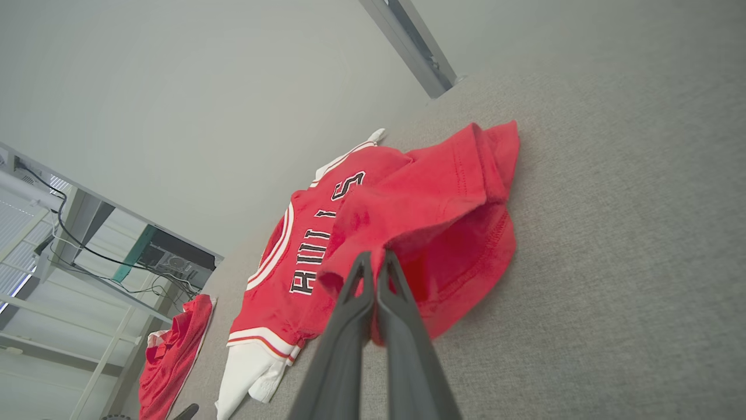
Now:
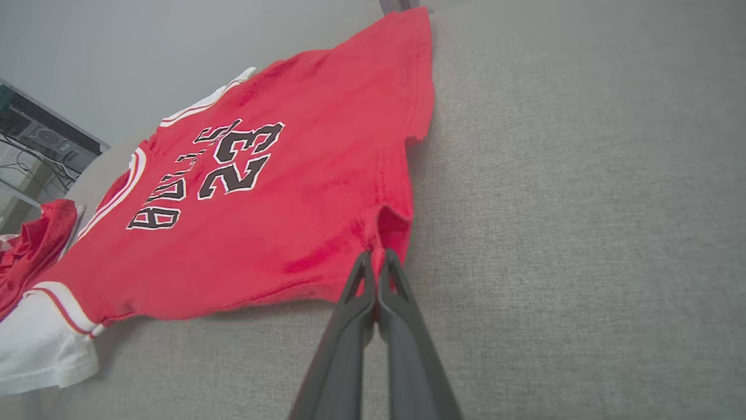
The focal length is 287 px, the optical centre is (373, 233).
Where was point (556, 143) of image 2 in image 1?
[610, 116]
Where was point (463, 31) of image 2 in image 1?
[492, 73]
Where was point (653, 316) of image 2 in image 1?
out of view
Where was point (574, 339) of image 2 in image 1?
[698, 263]
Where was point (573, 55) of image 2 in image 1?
[598, 50]
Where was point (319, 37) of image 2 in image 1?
[371, 127]
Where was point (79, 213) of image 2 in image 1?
[213, 304]
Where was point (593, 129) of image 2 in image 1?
[640, 94]
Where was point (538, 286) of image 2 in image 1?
[640, 230]
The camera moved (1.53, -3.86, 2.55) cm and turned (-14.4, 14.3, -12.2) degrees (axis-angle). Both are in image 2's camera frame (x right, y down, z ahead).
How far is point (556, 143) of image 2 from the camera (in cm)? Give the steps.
Match in image 1: (610, 116)
Lens distortion: small
With the camera's turn undone = (610, 116) rotated by (14.4, -14.3, 12.2) degrees = (551, 96)
Disparity in y = 96 − 143 = -47 px
Pixels from centre = 96 − 233 = -137 px
Depth = (focal length × move down − pixels from centre × move ahead) / disparity = (287 × (-3.86) − (-137) × 2.55) / (-47) = (-1107.82 − (-349.35)) / (-47) = -758.47 / (-47) = 16.1 cm
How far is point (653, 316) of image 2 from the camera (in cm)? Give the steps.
Match in image 1: out of view, so can't triangulate
Estimated depth ≈ 10.8 cm
